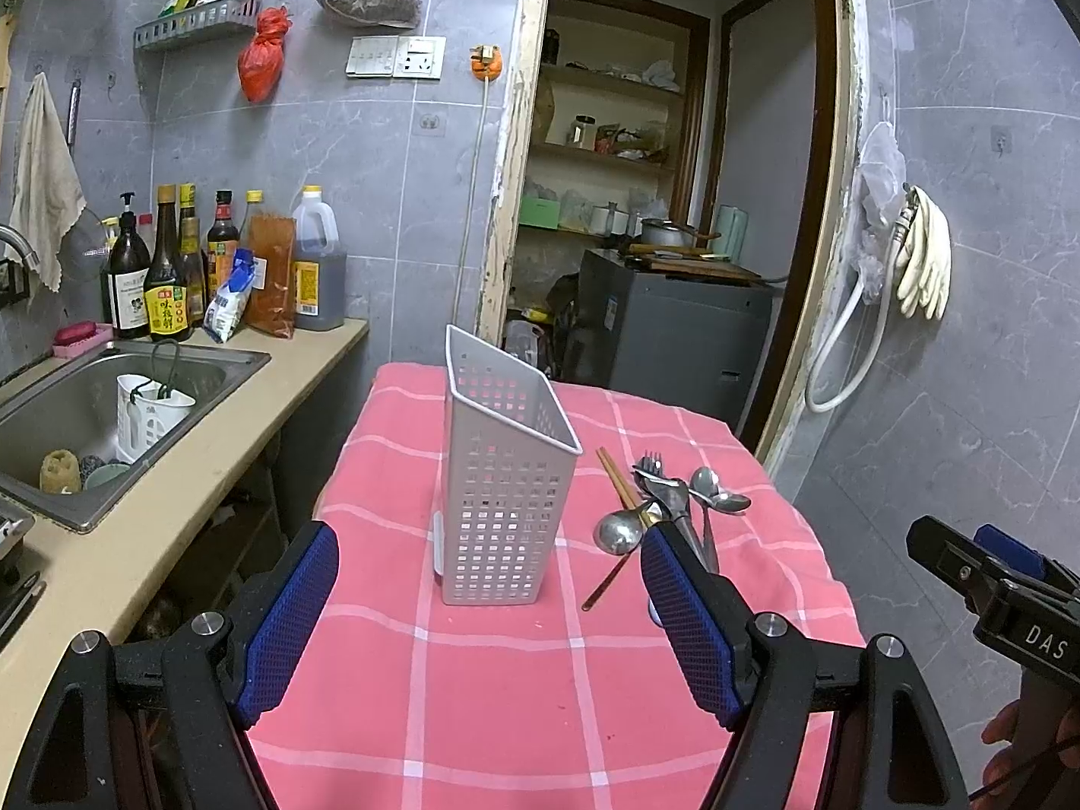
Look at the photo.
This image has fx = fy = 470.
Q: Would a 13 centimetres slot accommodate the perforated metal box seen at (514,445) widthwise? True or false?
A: true
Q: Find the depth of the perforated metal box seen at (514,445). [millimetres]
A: Seen from the camera, the perforated metal box seen at (514,445) lies at a depth of 246 millimetres.
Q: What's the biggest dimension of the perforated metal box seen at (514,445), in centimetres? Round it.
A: The maximum extent of the perforated metal box seen at (514,445) is roughly 18 centimetres.
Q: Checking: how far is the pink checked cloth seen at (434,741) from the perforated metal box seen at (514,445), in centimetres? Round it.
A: The segment joining the pink checked cloth seen at (434,741) and the perforated metal box seen at (514,445) has a length of 17 centimetres.
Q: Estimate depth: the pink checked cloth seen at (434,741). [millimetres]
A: The z-distance from the camera to the pink checked cloth seen at (434,741) is 204 millimetres.
